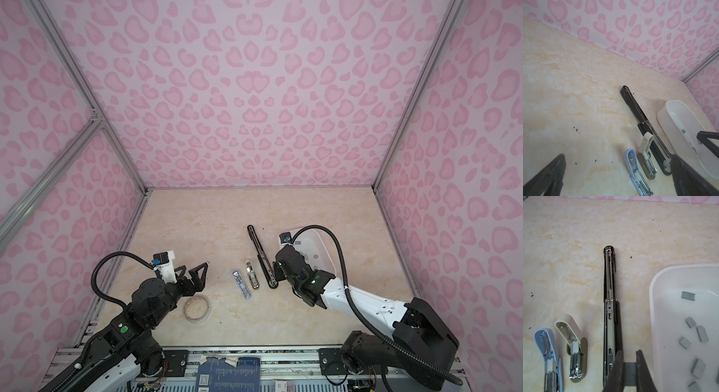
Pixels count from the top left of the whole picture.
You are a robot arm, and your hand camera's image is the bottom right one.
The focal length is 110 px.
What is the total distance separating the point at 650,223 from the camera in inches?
13.23

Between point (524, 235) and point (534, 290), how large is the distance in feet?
0.799

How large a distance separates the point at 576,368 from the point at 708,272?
0.275 metres

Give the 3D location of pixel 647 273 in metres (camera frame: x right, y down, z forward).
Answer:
(0.065, -0.046, 0.263)

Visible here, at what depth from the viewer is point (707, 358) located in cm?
17.2

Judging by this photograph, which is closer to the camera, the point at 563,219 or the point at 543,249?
the point at 543,249

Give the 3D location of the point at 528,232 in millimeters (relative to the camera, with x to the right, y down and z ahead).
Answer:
(-325, -203, 413)

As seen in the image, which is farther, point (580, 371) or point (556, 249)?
point (556, 249)

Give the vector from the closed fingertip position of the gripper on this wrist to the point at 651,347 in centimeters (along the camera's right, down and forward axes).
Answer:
(5.0, 4.0, 10.2)

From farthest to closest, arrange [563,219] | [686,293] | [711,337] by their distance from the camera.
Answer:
1. [563,219]
2. [686,293]
3. [711,337]

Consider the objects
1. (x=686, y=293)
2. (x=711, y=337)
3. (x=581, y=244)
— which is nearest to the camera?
(x=711, y=337)

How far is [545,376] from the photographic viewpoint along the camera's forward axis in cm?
19.6

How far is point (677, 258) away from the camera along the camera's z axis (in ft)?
0.880

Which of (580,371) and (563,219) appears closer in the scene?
(580,371)

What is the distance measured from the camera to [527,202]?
0.516 meters

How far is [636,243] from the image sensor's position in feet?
1.017

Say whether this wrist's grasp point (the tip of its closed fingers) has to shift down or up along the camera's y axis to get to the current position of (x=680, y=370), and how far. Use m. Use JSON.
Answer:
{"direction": "down", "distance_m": 0.066}

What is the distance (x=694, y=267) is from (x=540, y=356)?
0.325 m

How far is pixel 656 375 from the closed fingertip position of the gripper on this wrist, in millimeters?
61

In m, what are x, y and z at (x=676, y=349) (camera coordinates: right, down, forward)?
(0.098, 0.091, 0.185)

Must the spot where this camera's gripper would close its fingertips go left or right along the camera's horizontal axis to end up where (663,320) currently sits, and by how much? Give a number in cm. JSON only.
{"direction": "right", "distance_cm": 7.7}

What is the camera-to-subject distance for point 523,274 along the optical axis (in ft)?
1.082

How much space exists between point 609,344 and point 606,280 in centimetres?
11.9

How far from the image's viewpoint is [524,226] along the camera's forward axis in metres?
0.436

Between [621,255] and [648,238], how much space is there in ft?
0.313

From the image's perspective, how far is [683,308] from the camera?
0.211 meters

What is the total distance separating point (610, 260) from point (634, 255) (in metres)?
0.075
